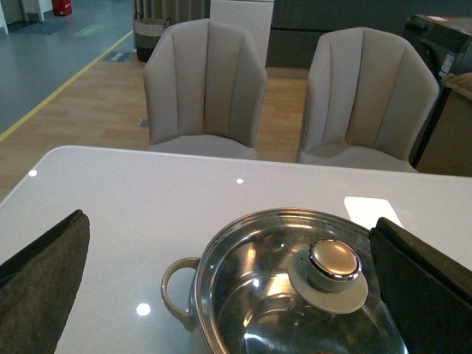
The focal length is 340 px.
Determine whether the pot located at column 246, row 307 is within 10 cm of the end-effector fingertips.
no
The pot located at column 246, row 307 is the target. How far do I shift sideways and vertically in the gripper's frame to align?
5.0 cm to the right, 28.9 cm down
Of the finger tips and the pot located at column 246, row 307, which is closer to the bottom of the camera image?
the pot located at column 246, row 307
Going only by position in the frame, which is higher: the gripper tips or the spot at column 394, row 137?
the spot at column 394, row 137
